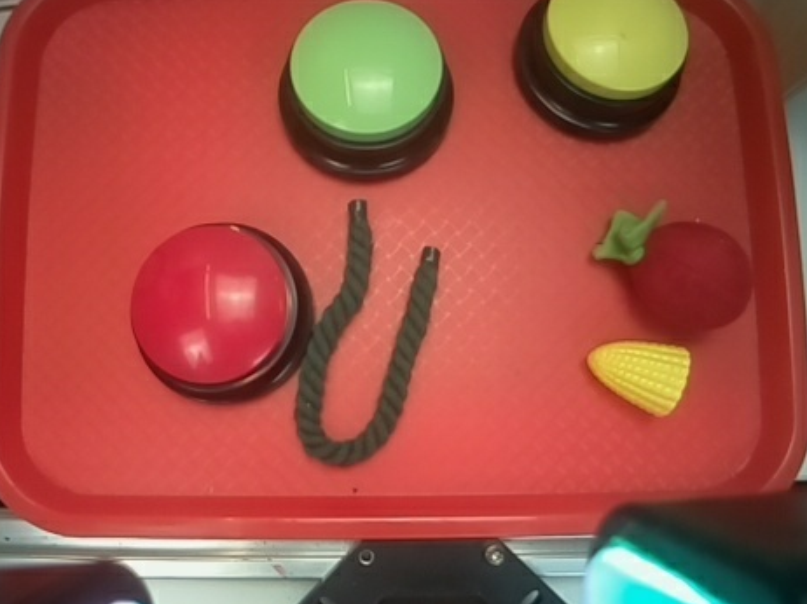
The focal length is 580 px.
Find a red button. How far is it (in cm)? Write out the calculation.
Position in the image: (213, 306)
Edges: (130, 311), (308, 311)
Span in pixels = 308 − 130 = 178 px
True span ≈ 8.0 cm
Distance from the camera = focal length × true span ÷ span in pixels = 580 × 8.0 ÷ 178 = 26.1 cm
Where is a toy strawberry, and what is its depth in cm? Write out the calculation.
Position in the image: (687, 273)
Edges: (606, 236), (744, 304)
Span in pixels = √((744 − 606)² + (304 − 236)²) = 154 px
True span ≈ 7.2 cm
Distance from the camera = focal length × true span ÷ span in pixels = 580 × 7.2 ÷ 154 = 27.1 cm
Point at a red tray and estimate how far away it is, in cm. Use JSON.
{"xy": [44, 468], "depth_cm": 28.0}
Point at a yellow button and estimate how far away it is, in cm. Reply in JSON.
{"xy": [612, 32], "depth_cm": 25.9}
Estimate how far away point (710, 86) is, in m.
0.300
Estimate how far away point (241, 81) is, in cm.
29.4
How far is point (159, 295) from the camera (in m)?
0.253
